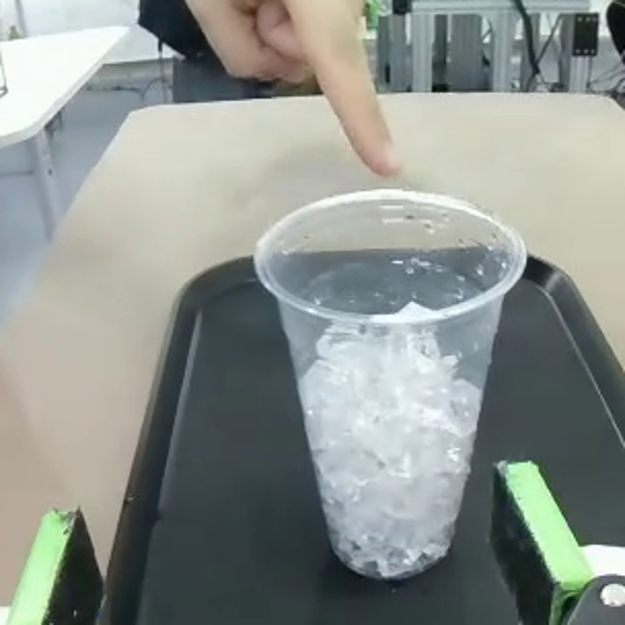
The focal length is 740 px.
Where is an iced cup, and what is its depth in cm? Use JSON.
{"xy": [393, 375], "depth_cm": 23.9}
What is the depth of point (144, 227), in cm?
61.1
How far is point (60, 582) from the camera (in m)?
0.113
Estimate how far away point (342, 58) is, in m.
0.261
